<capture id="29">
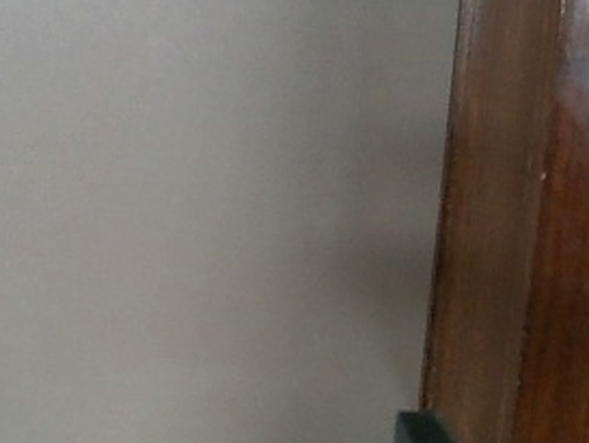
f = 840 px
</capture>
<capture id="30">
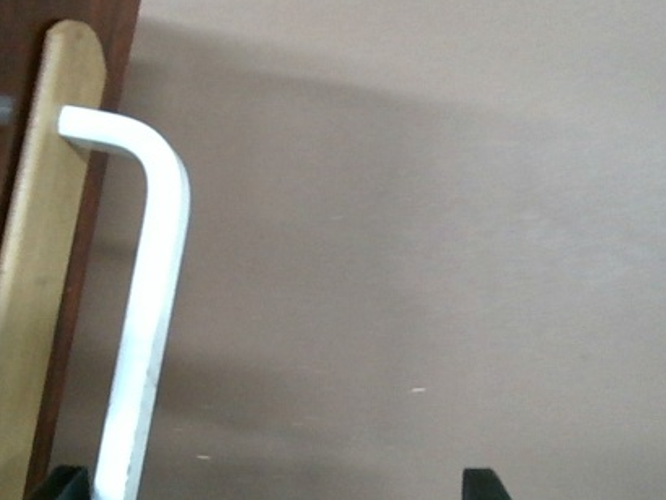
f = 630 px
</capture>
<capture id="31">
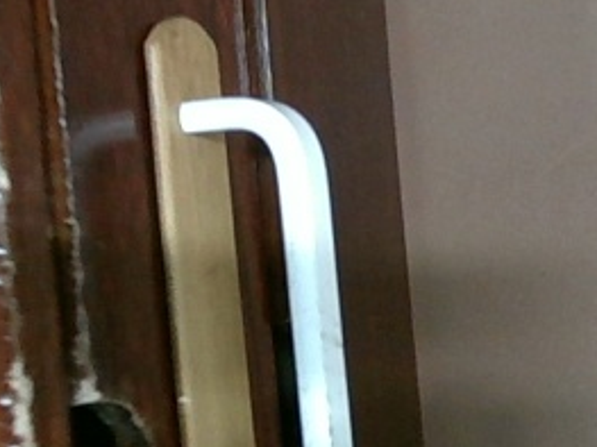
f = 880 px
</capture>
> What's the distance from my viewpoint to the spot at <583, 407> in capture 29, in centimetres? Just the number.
44.2
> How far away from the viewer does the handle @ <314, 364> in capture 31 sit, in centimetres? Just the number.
20.2
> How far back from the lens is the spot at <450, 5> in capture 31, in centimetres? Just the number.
33.9
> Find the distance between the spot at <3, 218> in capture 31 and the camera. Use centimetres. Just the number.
16.8
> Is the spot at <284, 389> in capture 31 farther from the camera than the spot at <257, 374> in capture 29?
No
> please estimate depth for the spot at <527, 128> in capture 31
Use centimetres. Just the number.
33.0
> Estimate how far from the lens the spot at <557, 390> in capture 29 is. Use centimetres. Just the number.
43.9
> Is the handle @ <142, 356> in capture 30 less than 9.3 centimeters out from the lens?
No
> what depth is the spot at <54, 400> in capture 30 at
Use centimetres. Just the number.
16.5
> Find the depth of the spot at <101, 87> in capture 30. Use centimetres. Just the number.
16.3
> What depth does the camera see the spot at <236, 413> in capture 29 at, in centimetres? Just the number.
66.7
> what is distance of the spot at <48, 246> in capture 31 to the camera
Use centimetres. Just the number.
17.7
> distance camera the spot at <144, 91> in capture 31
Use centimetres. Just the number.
20.4
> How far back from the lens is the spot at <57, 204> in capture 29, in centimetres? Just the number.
62.3
